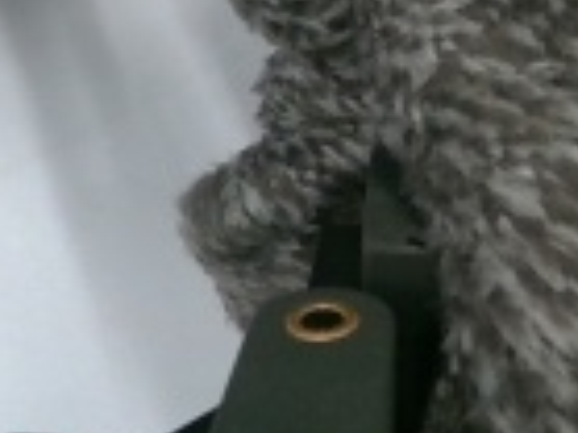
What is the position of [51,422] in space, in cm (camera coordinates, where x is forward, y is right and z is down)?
(28.3, -6.6, 5.9)

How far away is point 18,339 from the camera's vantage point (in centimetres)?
29.9

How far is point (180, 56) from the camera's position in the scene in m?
0.33

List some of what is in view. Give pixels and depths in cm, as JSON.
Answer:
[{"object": "grey sock", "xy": [496, 2], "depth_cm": 7.8}]

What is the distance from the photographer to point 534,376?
70 mm

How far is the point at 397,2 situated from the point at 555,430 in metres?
0.04

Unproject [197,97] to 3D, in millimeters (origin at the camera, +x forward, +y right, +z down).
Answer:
(323, -31, -42)

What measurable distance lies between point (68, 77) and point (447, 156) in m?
0.28

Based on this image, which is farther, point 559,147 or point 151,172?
point 151,172

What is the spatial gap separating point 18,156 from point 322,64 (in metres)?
0.25

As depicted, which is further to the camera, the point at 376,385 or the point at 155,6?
the point at 155,6

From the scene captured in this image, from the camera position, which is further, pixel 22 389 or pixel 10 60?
pixel 10 60

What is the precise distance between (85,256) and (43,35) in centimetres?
9.9

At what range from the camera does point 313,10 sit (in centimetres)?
9.4

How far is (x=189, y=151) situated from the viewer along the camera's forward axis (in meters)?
0.31

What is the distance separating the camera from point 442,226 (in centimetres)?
7.9

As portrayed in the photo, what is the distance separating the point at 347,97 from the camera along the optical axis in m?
0.10

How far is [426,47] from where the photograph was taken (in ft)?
0.27
